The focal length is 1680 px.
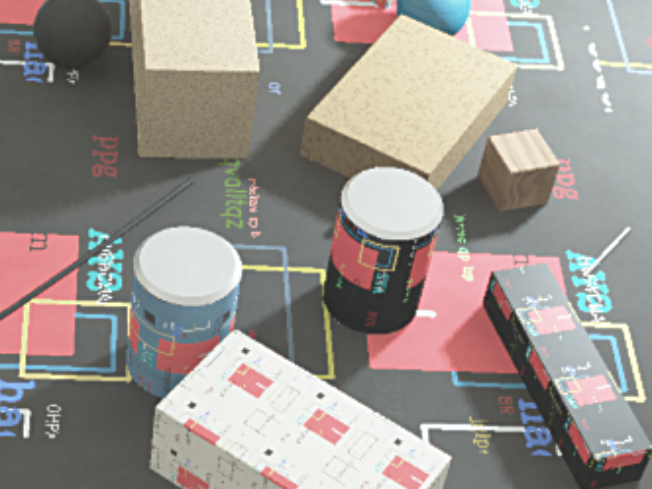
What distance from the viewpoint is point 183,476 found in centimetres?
113.4

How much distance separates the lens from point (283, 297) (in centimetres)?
128.3

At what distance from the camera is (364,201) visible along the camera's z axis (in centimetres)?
120.8

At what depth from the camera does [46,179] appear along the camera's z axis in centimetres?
133.8

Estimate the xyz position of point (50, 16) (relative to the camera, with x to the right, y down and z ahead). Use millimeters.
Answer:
(-229, -189, 1392)

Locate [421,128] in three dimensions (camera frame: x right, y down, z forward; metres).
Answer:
(0.077, -0.094, 1.377)

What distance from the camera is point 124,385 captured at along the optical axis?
120.1 cm

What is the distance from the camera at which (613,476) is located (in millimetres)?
1186

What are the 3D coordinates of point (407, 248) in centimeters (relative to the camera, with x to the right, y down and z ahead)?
(5.8, 0.3, 119.9)

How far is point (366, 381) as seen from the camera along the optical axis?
123.4 cm

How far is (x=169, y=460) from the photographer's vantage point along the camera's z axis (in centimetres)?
113.2

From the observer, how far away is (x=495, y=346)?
1276mm
